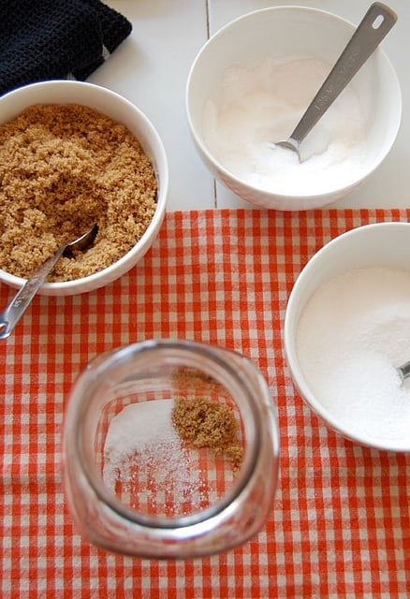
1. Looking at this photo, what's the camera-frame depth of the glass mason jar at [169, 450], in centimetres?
58 centimetres
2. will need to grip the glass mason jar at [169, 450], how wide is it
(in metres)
0.11 metres
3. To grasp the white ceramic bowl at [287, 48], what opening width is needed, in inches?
4 inches
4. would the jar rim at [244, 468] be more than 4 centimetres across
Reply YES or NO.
YES
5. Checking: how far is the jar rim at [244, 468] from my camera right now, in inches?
20 inches
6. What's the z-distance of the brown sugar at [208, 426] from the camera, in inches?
23 inches
